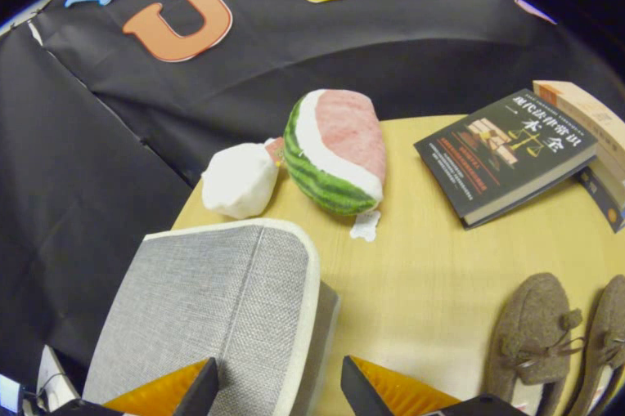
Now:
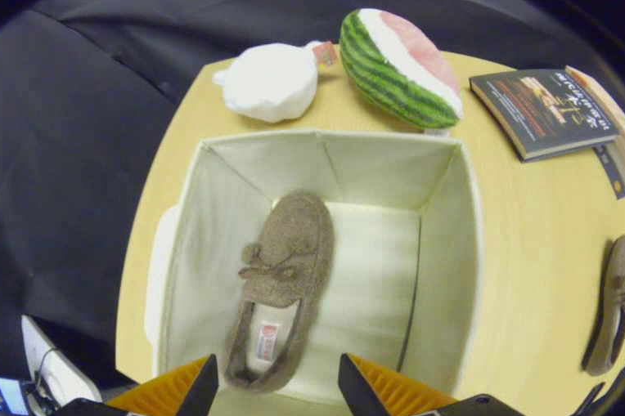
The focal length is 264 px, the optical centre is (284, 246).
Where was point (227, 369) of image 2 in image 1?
hidden
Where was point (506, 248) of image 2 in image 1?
[431, 327]
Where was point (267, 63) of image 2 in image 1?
[227, 166]
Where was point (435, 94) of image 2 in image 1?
[343, 179]
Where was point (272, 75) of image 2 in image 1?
[228, 178]
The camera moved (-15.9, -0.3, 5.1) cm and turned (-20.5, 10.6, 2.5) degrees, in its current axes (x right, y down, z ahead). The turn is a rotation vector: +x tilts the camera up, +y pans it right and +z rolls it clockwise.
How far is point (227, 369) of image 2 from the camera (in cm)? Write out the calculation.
Match in image 1: hidden, so can't triangulate
Depth ≈ 23.4 cm
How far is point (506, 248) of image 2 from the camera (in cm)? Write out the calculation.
Match in image 1: (431, 327)
Lens distortion: too large to triangulate
Depth ≈ 23.7 cm
